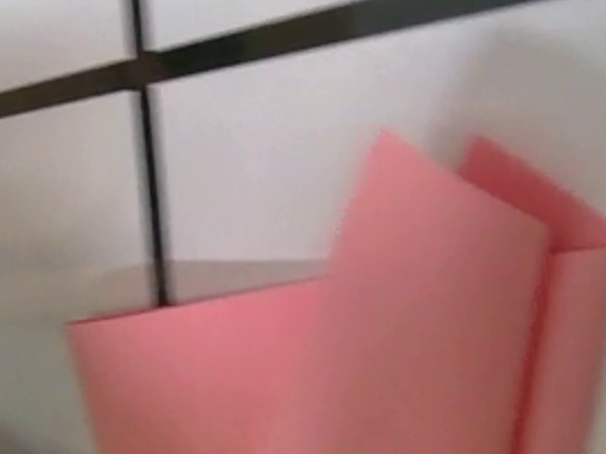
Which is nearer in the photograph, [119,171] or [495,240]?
[495,240]

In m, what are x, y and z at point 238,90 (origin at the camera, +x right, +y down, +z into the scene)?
(-0.008, -0.015, 0.103)

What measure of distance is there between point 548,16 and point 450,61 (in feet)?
0.03

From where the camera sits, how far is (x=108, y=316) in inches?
4.82

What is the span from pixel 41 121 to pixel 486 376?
0.256 ft

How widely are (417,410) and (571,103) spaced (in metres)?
0.03

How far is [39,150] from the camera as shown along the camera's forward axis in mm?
130

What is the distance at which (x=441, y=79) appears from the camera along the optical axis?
8.5 cm

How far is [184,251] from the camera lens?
11.1 cm

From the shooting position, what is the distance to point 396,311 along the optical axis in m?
0.09

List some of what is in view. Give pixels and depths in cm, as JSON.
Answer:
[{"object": "paper", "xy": [401, 394], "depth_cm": 8.7}]

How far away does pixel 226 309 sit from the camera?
10.6 centimetres

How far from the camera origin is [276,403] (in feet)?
0.33

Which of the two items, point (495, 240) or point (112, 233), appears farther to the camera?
point (112, 233)

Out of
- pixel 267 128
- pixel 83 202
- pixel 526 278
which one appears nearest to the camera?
pixel 526 278

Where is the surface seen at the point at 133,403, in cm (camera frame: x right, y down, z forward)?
(-2.3, 2.4, 11.9)

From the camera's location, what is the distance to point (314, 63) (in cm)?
9.5
